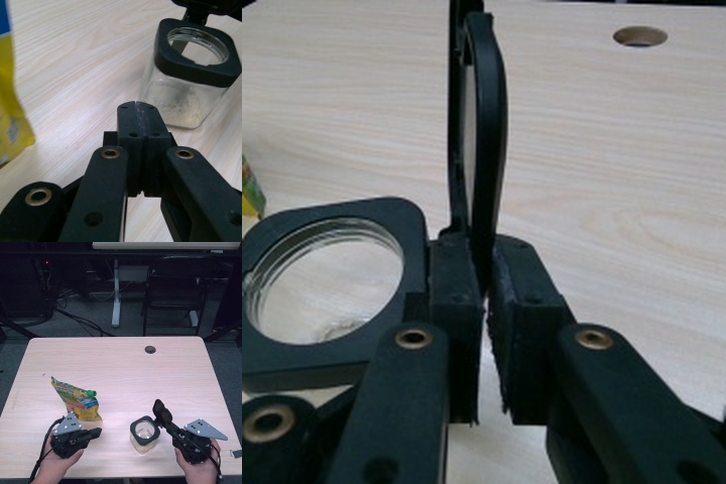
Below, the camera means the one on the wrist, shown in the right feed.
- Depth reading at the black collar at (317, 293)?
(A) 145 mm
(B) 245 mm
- (B) 245 mm
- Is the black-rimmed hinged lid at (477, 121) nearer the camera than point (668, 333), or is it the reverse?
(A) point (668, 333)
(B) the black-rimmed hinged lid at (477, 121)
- (B) the black-rimmed hinged lid at (477, 121)
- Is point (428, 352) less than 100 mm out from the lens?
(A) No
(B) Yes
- (B) Yes
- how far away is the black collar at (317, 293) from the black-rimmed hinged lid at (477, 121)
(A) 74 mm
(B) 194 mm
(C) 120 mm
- (B) 194 mm
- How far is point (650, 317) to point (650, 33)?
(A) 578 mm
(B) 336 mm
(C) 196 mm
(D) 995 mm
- (B) 336 mm
